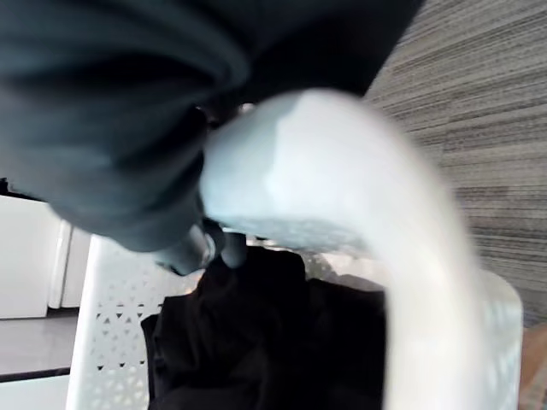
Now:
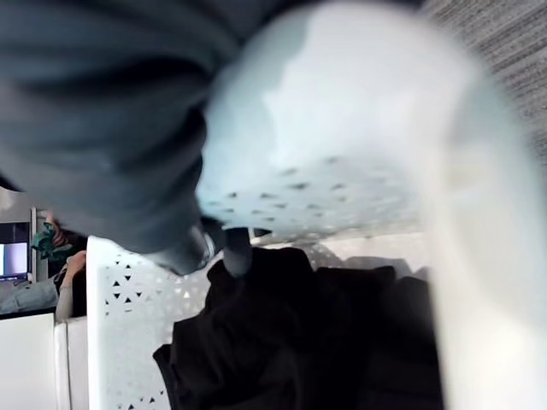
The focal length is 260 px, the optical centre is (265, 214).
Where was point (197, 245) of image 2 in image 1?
on the gripper
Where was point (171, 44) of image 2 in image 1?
on the gripper
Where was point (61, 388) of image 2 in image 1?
[55, 278]
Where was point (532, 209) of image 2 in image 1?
out of view
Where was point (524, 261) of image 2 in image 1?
out of view
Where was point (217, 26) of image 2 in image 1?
on the gripper
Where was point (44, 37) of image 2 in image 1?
on the gripper
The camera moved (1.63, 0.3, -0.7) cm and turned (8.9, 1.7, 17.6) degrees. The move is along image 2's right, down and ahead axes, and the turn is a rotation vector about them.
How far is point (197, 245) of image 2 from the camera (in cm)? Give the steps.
In image 1: it moves with the camera, so can't triangulate
Depth by eye ≈ 10.1 cm
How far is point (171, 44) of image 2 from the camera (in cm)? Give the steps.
In image 1: it moves with the camera, so can't triangulate
Depth by eye ≈ 4.3 cm
